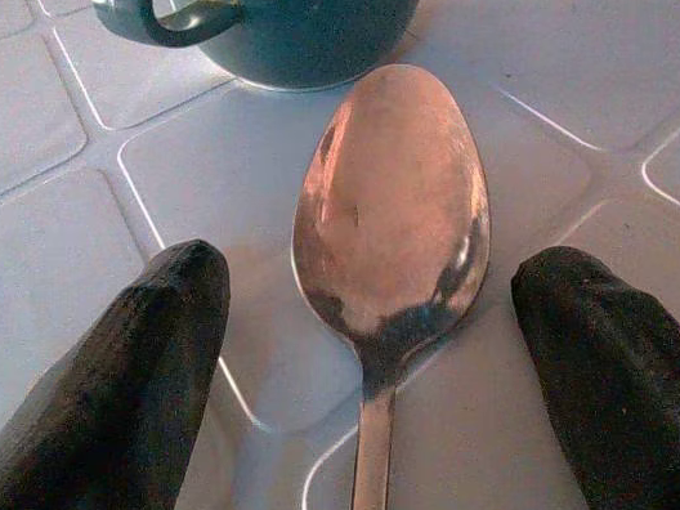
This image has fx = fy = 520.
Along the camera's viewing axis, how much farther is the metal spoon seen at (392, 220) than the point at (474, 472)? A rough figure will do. About 0.02 metres further away.
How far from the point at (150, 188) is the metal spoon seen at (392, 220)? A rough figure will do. Approximately 0.07 metres.
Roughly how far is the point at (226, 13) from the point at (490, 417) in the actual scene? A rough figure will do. ~0.11 metres
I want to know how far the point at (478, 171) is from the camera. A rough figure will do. Its depth is about 0.12 metres.
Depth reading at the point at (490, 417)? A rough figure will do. Somewhere near 0.09 metres.
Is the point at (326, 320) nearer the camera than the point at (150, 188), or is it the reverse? The point at (326, 320) is in front.
